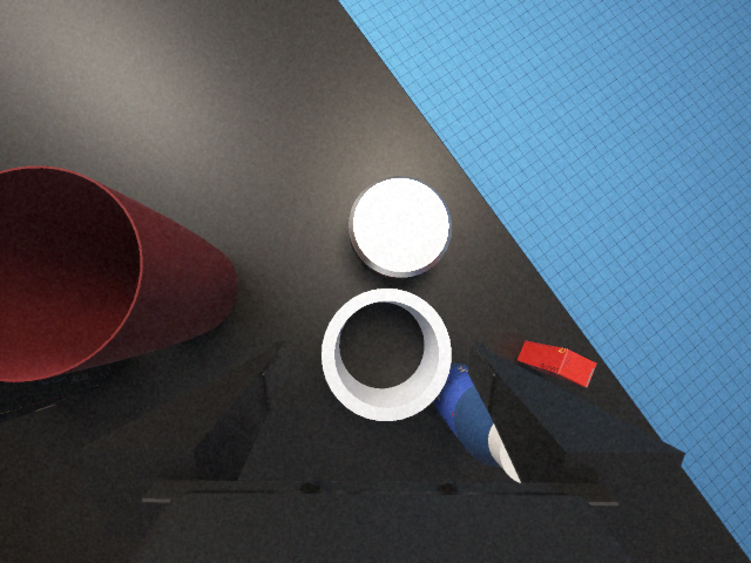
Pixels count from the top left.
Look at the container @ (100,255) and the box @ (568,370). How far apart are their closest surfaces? 25.1 centimetres
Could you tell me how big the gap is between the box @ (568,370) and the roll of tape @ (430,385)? 7.6 centimetres
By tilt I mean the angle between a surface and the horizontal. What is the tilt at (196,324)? 86 degrees
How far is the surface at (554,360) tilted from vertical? 0 degrees
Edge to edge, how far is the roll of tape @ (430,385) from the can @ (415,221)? 1.1 centimetres
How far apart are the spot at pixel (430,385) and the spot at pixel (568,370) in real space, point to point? 10.0 centimetres
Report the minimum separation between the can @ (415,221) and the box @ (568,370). 11.0 centimetres
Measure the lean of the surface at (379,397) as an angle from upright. 0 degrees
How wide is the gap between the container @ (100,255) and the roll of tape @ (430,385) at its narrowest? 8.3 centimetres
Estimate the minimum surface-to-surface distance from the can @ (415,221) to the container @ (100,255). 10.1 centimetres
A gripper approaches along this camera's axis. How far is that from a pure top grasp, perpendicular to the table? 6 degrees
